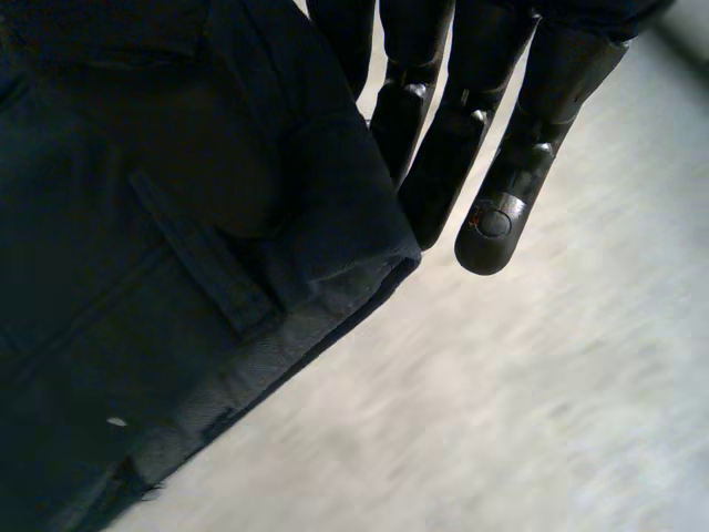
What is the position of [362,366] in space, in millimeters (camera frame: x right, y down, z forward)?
(16, 134, 566)

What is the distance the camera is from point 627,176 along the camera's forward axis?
0.85 metres

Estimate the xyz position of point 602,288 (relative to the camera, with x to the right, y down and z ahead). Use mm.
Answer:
(419, 44, 723)

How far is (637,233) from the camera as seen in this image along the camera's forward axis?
0.80 m

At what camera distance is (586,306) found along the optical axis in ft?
2.30

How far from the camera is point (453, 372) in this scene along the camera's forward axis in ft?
1.96

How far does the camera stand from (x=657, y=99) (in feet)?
3.20

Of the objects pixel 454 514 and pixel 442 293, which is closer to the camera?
pixel 454 514

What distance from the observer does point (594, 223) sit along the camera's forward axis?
30.62 inches

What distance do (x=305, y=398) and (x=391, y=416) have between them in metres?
0.11

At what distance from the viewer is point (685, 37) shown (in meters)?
1.05

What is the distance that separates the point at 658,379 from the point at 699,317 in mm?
169

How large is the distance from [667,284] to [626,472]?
0.35m

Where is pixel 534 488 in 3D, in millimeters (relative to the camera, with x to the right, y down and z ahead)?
(240, 294, 564)

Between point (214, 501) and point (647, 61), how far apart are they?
1.26 meters

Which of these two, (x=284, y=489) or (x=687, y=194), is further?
(x=687, y=194)

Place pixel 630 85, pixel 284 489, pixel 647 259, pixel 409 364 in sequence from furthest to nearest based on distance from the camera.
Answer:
pixel 630 85, pixel 647 259, pixel 409 364, pixel 284 489

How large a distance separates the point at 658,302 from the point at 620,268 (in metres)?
0.08

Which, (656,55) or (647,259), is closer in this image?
(647,259)

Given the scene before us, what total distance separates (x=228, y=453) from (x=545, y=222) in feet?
2.00

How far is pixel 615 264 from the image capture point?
2.468ft

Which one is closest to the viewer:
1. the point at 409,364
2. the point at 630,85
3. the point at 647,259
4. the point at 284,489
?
the point at 284,489

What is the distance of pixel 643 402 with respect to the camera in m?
0.66
